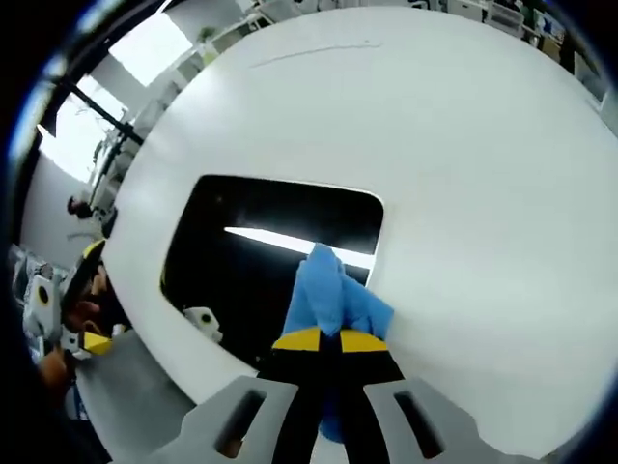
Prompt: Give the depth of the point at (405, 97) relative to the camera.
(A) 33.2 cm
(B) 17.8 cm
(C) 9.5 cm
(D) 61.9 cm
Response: B

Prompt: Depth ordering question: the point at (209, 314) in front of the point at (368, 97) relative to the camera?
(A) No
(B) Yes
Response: B

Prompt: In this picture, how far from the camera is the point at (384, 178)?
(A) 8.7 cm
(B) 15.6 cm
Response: B

